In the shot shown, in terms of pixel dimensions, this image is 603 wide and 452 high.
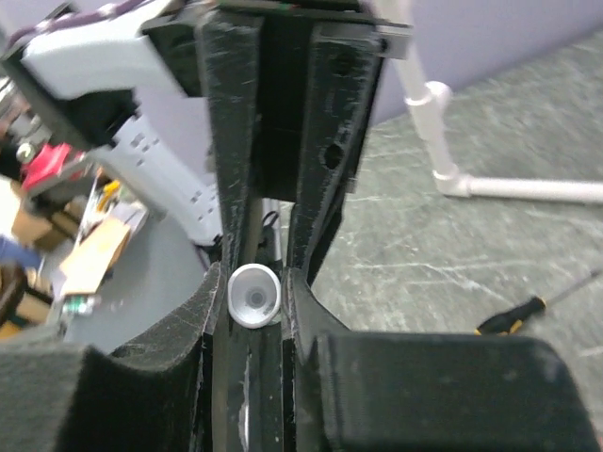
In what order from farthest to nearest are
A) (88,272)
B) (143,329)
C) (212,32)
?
1. (88,272)
2. (143,329)
3. (212,32)

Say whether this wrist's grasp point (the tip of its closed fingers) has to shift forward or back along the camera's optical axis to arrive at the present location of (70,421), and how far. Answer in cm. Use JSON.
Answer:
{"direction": "back", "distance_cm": 11.5}

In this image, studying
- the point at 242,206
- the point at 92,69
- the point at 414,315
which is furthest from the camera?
the point at 414,315

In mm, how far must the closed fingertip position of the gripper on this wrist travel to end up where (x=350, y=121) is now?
64

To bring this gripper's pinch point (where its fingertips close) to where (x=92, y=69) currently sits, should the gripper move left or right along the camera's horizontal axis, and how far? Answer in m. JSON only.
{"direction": "left", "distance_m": 0.167}

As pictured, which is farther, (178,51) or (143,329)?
(143,329)

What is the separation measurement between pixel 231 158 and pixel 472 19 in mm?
710

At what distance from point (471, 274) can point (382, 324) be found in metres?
0.134

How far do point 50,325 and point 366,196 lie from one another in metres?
0.729

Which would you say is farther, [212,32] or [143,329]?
[143,329]

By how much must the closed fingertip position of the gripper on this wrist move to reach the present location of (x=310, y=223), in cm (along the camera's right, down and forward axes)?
(1.8, -1.9, 1.2)

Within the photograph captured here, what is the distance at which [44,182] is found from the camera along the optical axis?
1.353 m

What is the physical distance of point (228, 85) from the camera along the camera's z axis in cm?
14.7

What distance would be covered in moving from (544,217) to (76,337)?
84.9 centimetres

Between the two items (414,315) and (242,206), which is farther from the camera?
(414,315)

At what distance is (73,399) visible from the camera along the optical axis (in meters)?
0.034

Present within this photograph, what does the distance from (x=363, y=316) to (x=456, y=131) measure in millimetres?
368

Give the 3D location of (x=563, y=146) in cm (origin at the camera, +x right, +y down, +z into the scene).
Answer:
(37.8, -11.5, 60.8)

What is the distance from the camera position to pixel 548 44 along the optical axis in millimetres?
745

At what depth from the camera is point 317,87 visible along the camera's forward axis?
0.145 metres

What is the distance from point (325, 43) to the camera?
0.135 metres

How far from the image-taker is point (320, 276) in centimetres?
64.7

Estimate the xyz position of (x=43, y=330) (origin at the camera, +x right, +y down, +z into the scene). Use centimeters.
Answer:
(-56.4, 23.0, 85.7)

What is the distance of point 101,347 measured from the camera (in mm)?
753

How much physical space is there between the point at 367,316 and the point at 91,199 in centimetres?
93.0

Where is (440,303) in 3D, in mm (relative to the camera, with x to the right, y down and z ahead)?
(179, 101, 541)

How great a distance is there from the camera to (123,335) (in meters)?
0.747
